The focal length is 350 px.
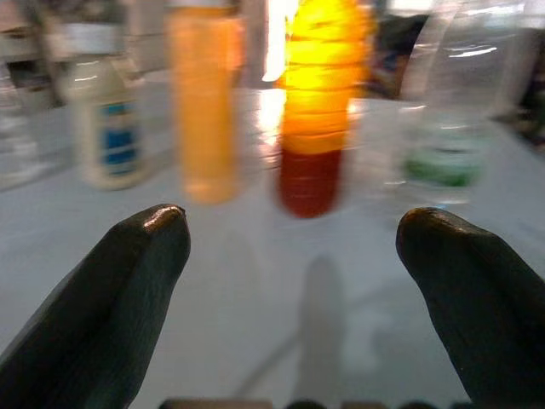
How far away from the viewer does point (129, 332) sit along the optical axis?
0.066 meters

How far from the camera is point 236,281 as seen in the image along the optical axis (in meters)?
0.249

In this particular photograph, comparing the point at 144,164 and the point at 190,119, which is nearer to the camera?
the point at 190,119

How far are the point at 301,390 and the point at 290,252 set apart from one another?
111 millimetres

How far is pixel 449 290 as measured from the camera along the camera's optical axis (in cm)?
8.0

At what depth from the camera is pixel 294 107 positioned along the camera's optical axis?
0.274 meters

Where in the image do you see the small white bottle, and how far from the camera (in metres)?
(104, 128), 0.324 metres

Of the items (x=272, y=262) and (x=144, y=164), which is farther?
(x=144, y=164)

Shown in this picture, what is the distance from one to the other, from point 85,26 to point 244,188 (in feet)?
0.631

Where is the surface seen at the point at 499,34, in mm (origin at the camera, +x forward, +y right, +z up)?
(229, 142, 108)

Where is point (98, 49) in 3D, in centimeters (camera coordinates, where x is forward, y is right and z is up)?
(29.8, -14.7, 12.9)

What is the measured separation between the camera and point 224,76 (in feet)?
0.935

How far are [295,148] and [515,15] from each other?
165 millimetres

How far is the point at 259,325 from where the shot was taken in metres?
0.217

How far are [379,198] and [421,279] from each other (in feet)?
0.873

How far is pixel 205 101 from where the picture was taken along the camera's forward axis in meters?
0.290

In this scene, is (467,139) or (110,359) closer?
(110,359)

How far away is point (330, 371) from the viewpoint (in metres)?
0.193
